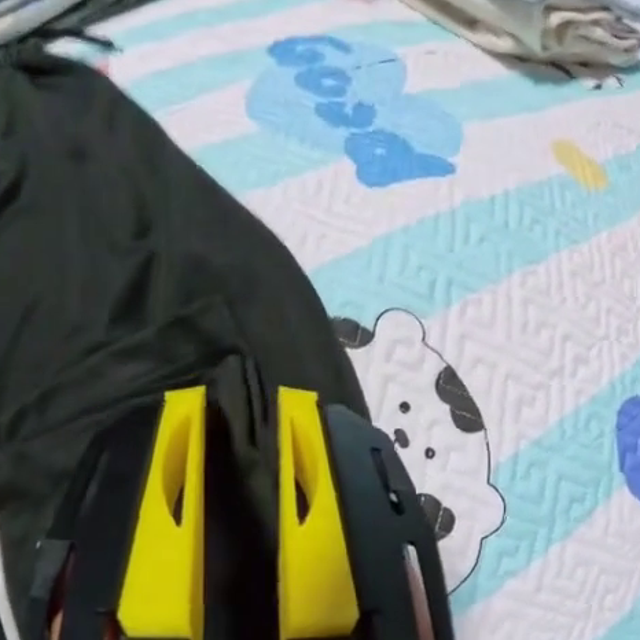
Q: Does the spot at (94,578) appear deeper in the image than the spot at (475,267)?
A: no
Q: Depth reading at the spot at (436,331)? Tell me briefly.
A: Around 21.9 centimetres.
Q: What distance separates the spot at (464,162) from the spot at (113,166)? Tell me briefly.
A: About 24.4 centimetres.
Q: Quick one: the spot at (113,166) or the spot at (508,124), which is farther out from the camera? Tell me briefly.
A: It's the spot at (508,124).
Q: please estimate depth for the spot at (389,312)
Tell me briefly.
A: I'd estimate 22.1 centimetres.
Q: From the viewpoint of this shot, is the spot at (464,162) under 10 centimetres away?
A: no
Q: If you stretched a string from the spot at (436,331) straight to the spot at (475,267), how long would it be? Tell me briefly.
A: Straight line: 5.5 centimetres.
